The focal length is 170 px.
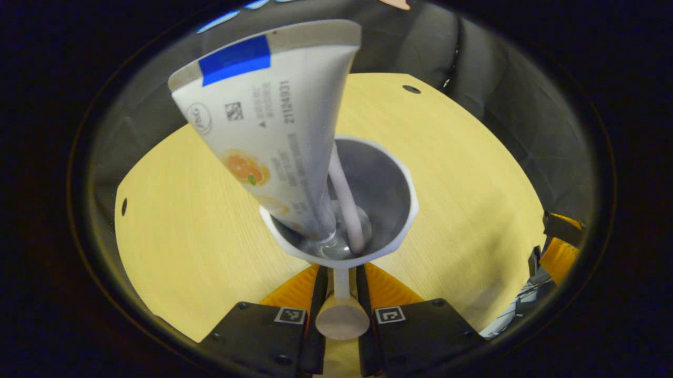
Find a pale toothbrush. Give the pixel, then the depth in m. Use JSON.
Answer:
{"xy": [344, 194], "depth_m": 0.096}

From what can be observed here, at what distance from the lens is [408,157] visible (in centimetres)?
21.4

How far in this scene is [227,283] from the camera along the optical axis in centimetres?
13.4

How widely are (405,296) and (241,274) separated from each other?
0.160 meters

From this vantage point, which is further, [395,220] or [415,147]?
[415,147]

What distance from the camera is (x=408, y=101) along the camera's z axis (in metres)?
0.283

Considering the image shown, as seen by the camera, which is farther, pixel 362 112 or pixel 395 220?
pixel 362 112

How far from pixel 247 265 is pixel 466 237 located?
0.269 m

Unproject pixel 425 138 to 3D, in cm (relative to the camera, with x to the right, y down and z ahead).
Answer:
(14.3, -10.5, 23.5)

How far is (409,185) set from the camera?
0.084 meters

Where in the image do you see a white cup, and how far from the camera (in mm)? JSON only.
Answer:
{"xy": [399, 210], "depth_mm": 95}

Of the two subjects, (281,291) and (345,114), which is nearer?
(281,291)

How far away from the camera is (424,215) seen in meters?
0.179

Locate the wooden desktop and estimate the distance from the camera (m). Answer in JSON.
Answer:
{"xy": [200, 236], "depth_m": 0.152}

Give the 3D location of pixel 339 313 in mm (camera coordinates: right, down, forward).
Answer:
(1, 66, 63)

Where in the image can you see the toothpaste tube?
(263, 131)

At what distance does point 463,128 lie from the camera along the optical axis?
0.868 feet

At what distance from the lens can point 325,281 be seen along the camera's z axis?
0.347ft

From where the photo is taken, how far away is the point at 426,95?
0.308 meters

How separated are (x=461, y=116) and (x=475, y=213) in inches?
11.47

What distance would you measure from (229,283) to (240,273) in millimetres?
24
